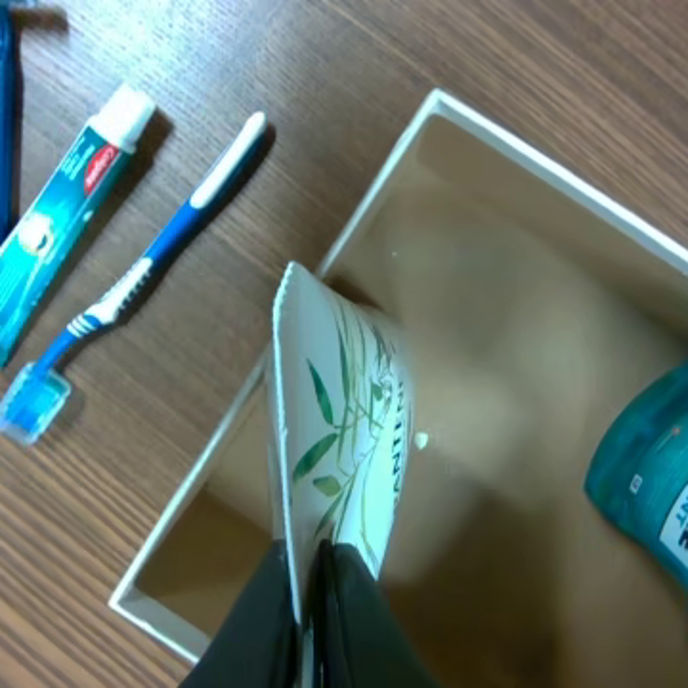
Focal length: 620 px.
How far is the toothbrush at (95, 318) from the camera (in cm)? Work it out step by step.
Actual size ≈ 18.6 cm
Endpoints: (6, 435), (255, 113)
Size in the image = sqrt((255 - 6)^2 + (435 - 113)^2) = 407 px
Depth = focal length * actual size / size in the image = 620 * 18.6 / 407 = 28.3 cm
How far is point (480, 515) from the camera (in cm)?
28.7
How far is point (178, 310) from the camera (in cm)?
28.8
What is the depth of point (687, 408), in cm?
23.5
